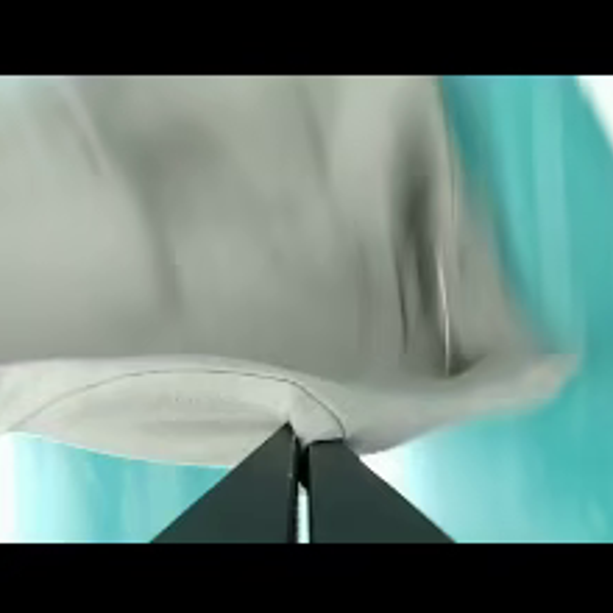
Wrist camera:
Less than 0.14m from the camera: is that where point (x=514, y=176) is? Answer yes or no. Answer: no
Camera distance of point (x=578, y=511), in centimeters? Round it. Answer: about 31cm
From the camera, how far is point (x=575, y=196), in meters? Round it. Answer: about 0.31m
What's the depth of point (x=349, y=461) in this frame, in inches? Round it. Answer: about 5in
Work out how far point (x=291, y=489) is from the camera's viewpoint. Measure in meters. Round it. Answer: about 0.12m
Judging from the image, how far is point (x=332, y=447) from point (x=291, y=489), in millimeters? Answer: about 26mm
